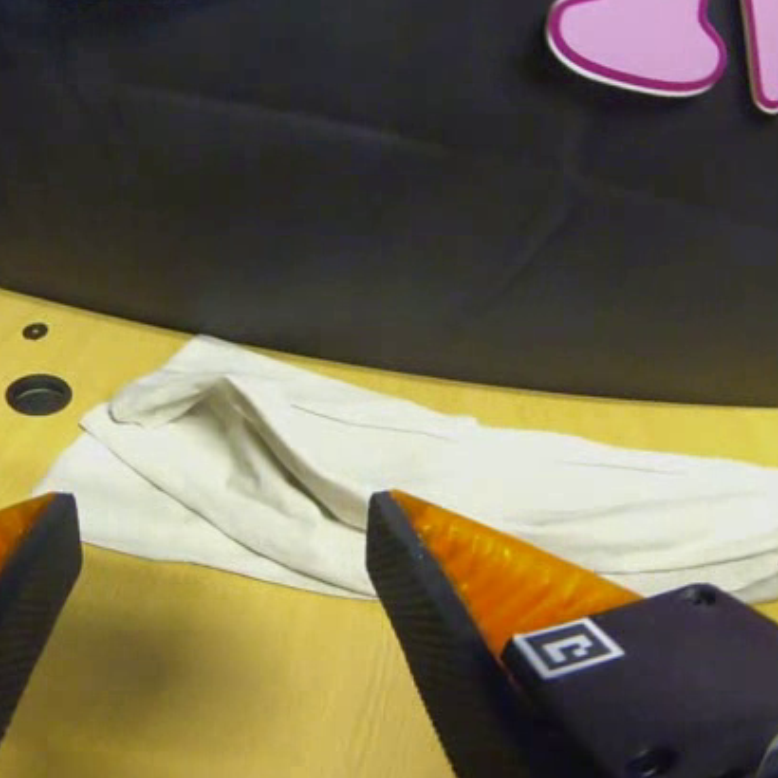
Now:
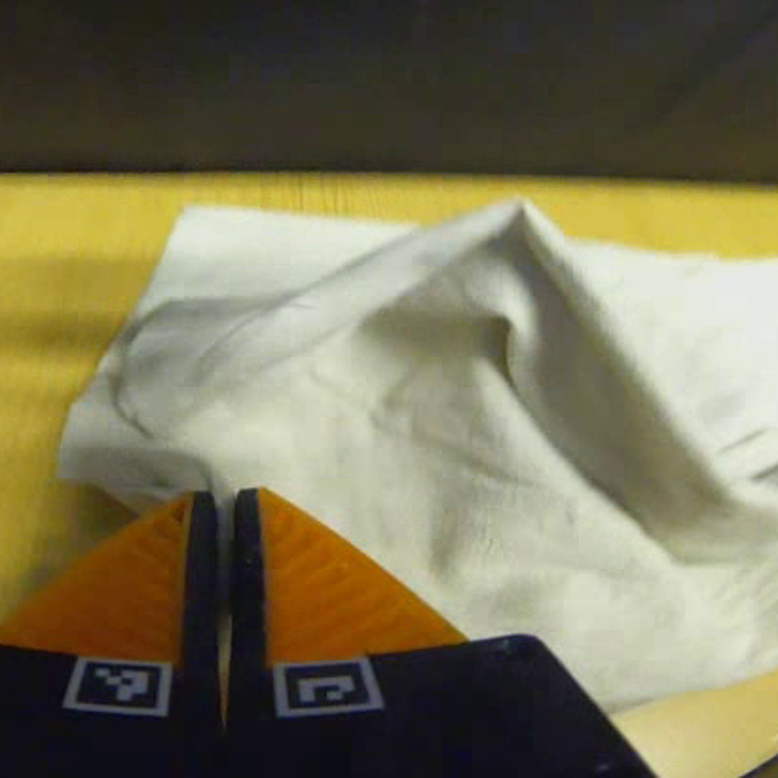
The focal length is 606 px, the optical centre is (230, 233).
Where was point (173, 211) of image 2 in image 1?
[181, 345]
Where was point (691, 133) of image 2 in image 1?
[471, 351]
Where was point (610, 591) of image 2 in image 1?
[320, 542]
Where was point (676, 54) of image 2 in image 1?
[444, 310]
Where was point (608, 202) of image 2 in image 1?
[423, 384]
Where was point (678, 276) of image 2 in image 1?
[434, 424]
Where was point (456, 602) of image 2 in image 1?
[247, 525]
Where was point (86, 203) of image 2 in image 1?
[137, 338]
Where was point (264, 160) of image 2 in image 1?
[232, 334]
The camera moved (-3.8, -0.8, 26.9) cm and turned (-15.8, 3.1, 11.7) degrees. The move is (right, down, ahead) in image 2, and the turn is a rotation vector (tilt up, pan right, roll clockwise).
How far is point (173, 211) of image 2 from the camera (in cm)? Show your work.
In image 1: (181, 345)
Lens distortion: too large to triangulate
Depth by eye ≈ 27.4 cm
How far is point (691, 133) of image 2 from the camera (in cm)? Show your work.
In image 1: (471, 351)
Lens distortion: too large to triangulate
Depth by eye ≈ 22.6 cm
